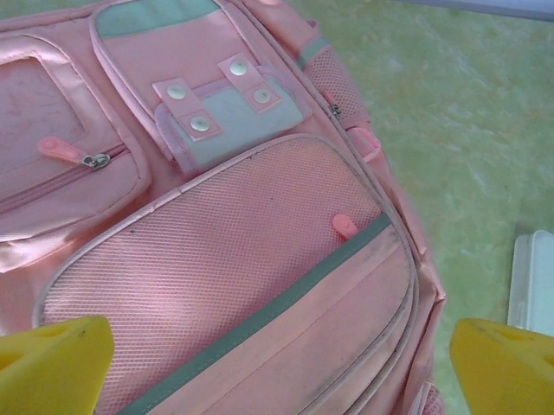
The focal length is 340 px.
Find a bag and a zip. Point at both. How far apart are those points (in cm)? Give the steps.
Bag: pixel (262, 281), depth ≈ 21.2 cm
Zip: pixel (29, 194), depth ≈ 20.6 cm
Difference in the image plane ≈ 15.2 cm
Depth difference = 21.2 - 20.6 = 0.6 cm
Total distance = √(difference in the image plane² + depth difference²) = √(15.2² + 0.6²) = 15.2 cm
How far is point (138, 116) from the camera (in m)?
0.24
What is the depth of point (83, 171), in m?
0.22
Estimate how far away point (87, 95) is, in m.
0.24
